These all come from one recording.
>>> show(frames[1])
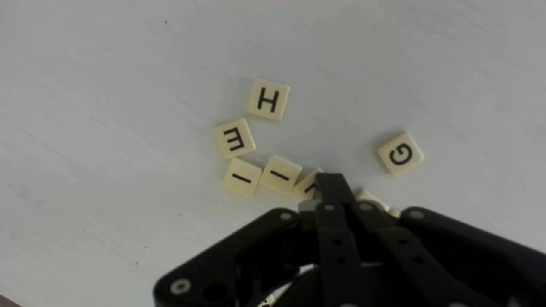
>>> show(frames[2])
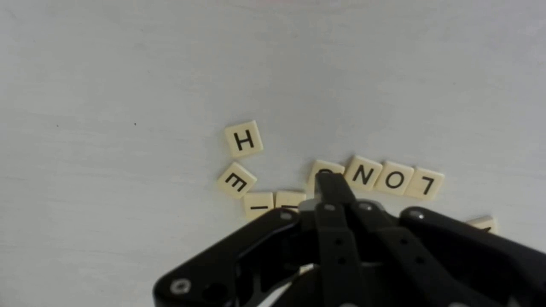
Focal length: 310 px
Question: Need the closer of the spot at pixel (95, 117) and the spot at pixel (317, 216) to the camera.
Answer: spot at pixel (317, 216)

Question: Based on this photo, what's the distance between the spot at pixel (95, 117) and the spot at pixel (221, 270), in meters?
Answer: 0.135

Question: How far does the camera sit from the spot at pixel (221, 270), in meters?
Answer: 0.092

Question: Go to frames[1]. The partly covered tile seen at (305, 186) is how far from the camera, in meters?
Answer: 0.175

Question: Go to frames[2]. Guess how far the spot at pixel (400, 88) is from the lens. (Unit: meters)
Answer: 0.170

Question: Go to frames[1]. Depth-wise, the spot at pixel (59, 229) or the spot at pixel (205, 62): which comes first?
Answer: spot at pixel (205, 62)

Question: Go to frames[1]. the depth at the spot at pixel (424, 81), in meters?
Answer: 0.158

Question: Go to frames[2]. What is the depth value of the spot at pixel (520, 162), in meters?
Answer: 0.187

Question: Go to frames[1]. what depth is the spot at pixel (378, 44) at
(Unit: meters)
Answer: 0.154

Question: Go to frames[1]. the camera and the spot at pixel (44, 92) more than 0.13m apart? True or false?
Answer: True.

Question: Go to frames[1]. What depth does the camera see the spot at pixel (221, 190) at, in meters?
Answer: 0.181

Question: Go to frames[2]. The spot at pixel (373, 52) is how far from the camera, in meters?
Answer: 0.163

